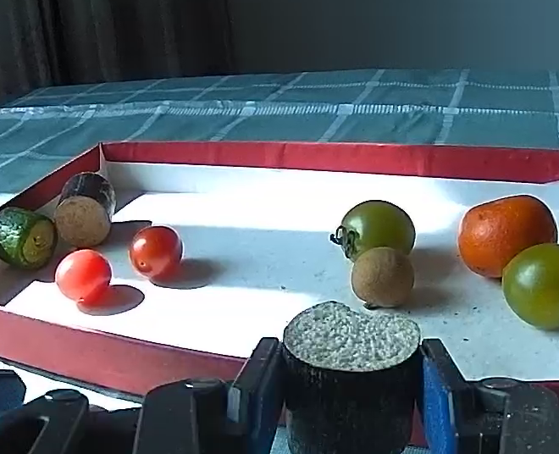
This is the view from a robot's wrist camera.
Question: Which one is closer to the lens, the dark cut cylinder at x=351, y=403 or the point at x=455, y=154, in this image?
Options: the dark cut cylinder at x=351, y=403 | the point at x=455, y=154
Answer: the dark cut cylinder at x=351, y=403

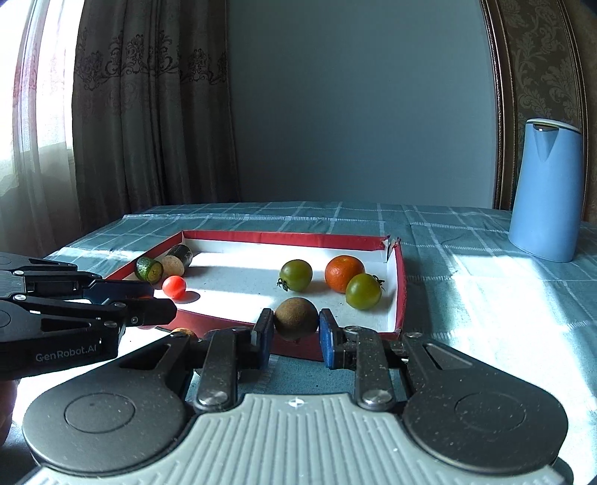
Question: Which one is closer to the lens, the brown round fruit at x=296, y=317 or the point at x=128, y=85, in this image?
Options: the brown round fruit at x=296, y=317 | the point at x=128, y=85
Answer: the brown round fruit at x=296, y=317

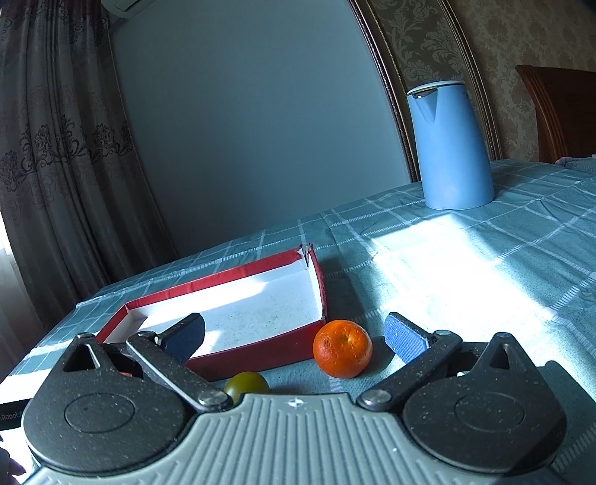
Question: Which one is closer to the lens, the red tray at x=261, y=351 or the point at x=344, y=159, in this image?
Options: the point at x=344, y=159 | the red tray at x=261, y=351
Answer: the red tray at x=261, y=351

